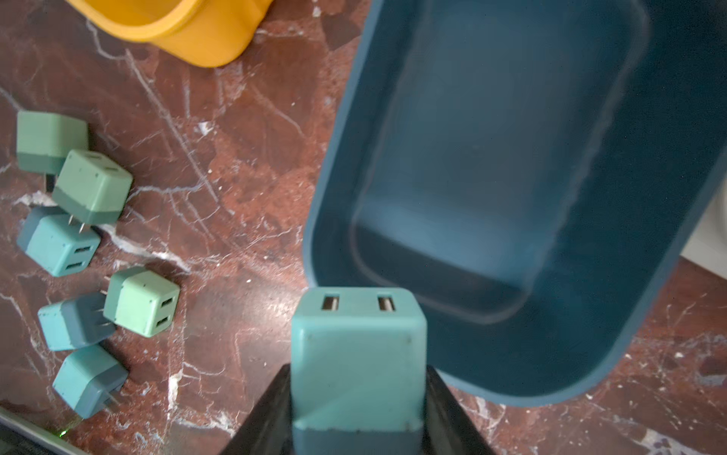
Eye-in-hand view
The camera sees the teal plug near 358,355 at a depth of 7.1 cm.
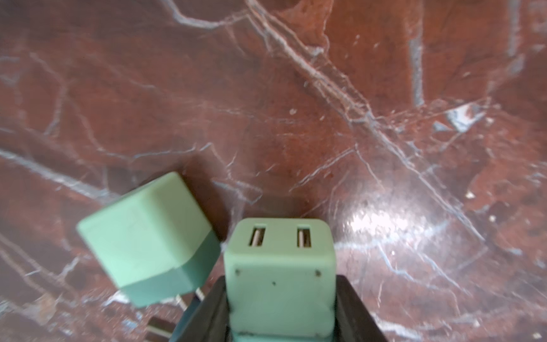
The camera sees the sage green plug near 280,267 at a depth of 7.4 cm.
